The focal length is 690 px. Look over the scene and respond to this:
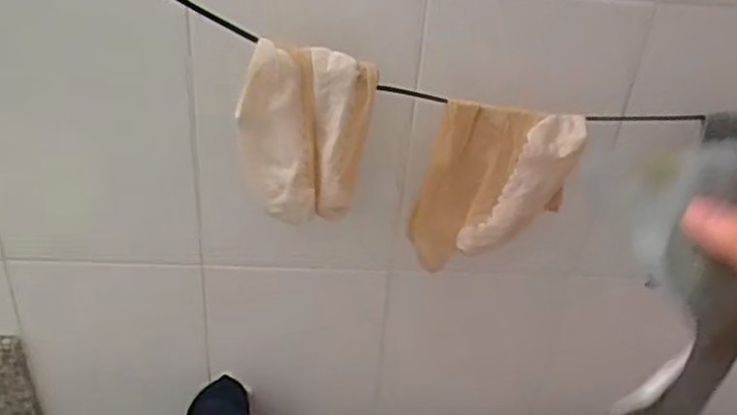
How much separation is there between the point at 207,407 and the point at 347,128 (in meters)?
0.387

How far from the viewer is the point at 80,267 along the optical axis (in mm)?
779

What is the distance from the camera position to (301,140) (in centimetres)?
54.6

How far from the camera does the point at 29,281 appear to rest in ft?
2.433

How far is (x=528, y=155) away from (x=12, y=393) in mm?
633

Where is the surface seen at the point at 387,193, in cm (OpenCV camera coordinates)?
(2.0, -1.5, 72.6)

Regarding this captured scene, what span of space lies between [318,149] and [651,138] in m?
0.316

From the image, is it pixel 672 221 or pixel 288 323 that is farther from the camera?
pixel 288 323

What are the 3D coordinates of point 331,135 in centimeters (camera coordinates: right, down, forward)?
(-3.0, -5.8, 54.9)

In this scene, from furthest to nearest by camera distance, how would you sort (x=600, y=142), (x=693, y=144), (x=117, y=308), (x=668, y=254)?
1. (x=117, y=308)
2. (x=600, y=142)
3. (x=693, y=144)
4. (x=668, y=254)

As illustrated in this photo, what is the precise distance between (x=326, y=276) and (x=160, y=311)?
9.63 inches

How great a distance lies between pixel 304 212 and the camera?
0.572 metres

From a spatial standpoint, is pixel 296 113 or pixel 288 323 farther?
pixel 288 323

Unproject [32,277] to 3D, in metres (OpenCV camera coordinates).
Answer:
(-0.364, 0.076, 0.744)

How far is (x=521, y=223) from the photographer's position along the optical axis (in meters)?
0.608

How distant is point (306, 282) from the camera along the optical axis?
77.2 centimetres

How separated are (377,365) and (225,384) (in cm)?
17.9

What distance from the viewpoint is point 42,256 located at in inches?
29.44

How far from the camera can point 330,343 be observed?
81.9 centimetres

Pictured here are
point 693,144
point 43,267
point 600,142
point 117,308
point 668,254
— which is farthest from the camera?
point 117,308

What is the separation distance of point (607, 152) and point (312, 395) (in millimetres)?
455

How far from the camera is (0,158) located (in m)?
0.681
